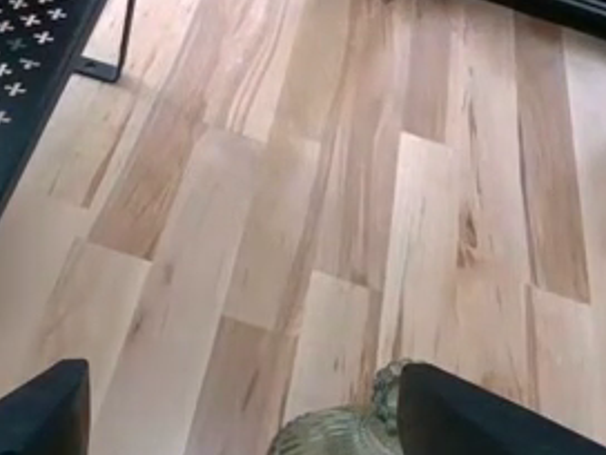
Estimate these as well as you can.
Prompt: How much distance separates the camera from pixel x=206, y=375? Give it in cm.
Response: About 36.1 cm.

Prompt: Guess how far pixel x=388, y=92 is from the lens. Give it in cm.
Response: About 55.9 cm.

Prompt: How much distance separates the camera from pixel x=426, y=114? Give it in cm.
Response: About 55.6 cm.

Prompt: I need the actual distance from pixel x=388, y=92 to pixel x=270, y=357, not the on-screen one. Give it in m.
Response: About 0.256 m.

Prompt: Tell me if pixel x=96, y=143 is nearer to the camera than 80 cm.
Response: Yes.

